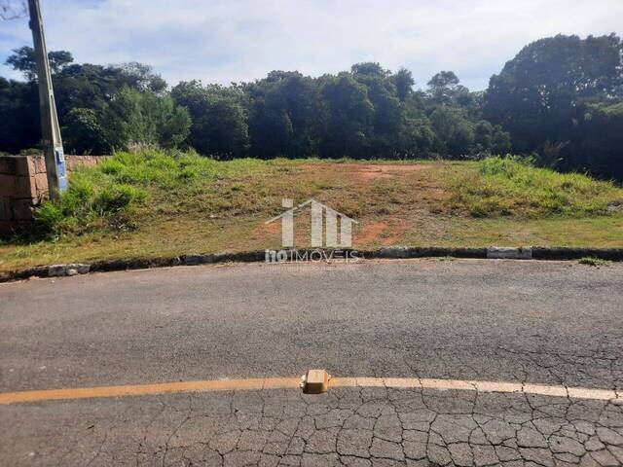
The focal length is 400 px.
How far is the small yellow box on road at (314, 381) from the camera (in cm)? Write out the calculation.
Edge pixels: (302, 381), (329, 381)
Actual size ~ 17.3 cm
Size in pixels = 329 - 302 = 27 px
Distance from the camera = focal length * actual size / size in pixels = 400 * 17.3 / 27 = 256.3 cm
